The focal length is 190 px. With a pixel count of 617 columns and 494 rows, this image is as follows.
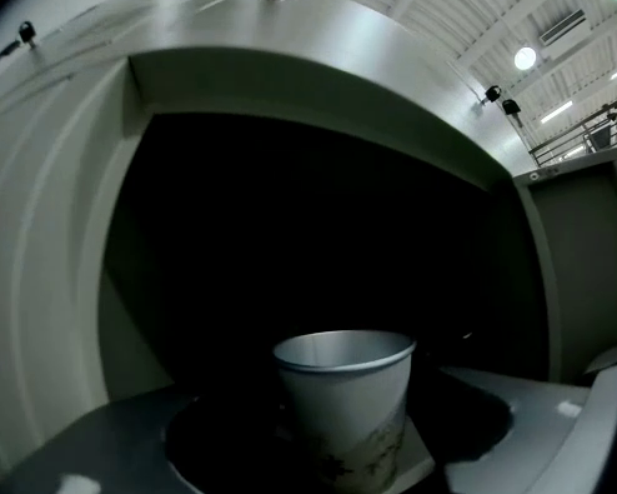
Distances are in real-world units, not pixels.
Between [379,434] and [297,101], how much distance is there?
0.536 ft

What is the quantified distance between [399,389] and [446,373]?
0.083 ft

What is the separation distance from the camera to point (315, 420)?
0.234ft

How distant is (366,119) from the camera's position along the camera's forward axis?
7.9cm

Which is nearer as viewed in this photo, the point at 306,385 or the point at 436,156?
the point at 306,385

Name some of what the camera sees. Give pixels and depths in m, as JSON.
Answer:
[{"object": "cup", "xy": [347, 409], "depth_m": 0.066}]

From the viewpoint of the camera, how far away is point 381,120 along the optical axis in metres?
0.079

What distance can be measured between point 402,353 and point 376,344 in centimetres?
3.7

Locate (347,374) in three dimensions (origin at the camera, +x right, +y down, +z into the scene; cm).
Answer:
(1.5, 5.2, 6.5)

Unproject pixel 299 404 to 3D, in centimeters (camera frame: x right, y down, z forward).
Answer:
(-0.7, 7.8, 7.6)

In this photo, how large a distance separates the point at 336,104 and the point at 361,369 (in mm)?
113

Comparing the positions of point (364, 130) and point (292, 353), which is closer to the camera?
point (364, 130)

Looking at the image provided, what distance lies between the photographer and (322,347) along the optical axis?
113mm

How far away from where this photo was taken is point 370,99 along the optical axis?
0.071m

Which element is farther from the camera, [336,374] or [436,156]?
[436,156]

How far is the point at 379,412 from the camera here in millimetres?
67

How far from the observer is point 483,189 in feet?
0.373

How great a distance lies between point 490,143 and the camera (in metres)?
0.091
